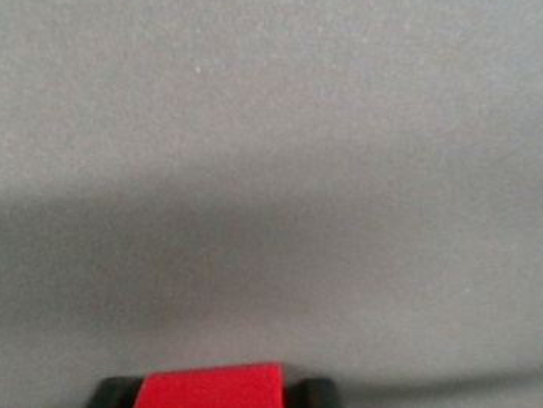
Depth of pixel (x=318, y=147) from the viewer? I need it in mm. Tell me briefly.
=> 139 mm, roughly.
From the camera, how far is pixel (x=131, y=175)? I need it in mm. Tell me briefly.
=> Pixel (x=131, y=175) sits about 138 mm away.
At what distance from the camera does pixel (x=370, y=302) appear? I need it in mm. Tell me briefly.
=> Close to 146 mm.
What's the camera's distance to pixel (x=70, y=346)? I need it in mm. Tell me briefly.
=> 144 mm or so.
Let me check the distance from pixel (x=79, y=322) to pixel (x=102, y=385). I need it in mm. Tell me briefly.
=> That's roughly 18 mm.
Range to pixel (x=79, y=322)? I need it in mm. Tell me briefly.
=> It's about 143 mm away.
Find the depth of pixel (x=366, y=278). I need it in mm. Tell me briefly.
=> About 145 mm.
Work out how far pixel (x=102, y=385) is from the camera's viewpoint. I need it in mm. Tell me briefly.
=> Looks like 148 mm.
